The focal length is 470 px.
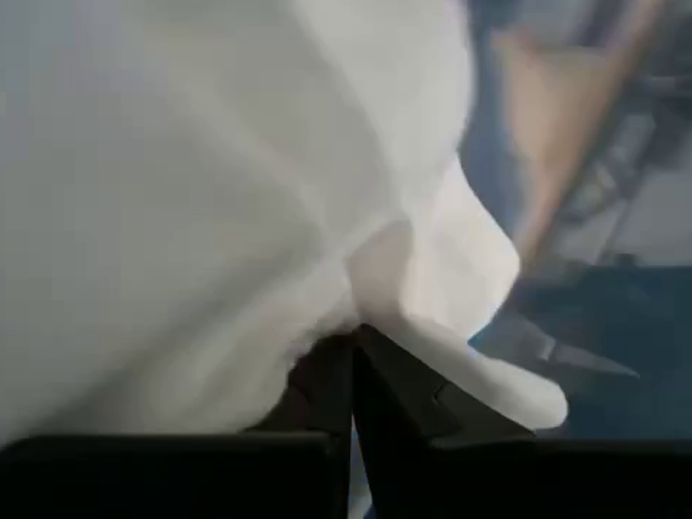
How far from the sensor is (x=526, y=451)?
0.123 feet

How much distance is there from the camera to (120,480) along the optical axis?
3.4 centimetres

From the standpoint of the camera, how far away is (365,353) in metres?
0.087

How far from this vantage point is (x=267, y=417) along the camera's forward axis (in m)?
0.062

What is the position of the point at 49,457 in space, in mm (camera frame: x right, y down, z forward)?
(-22, 15, 33)

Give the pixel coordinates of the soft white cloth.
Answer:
(133, 216)

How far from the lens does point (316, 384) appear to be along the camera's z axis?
0.073m

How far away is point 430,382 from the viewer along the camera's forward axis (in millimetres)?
75

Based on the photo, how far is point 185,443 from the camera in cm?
3.5

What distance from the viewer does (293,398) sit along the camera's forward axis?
68 millimetres
